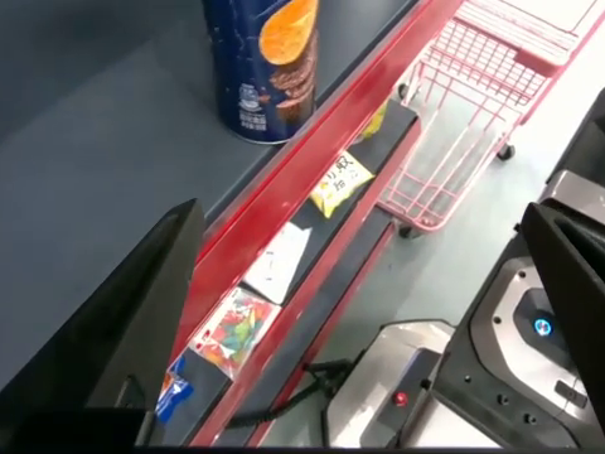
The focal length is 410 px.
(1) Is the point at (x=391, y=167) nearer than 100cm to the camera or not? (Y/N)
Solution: Y.
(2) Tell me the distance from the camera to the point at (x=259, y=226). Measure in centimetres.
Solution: 27.4cm.
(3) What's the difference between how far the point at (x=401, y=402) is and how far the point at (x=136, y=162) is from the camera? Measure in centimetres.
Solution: 64.2cm.
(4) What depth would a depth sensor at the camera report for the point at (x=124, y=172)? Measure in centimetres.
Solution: 26.8cm.
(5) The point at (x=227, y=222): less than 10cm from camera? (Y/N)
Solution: N.
